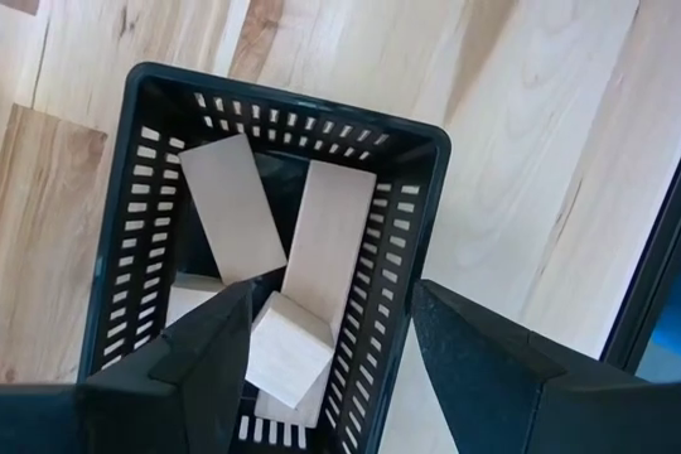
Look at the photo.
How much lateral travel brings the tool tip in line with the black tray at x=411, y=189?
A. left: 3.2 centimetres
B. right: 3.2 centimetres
B
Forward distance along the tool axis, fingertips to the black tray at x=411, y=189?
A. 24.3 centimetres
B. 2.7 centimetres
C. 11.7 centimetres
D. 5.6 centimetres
D
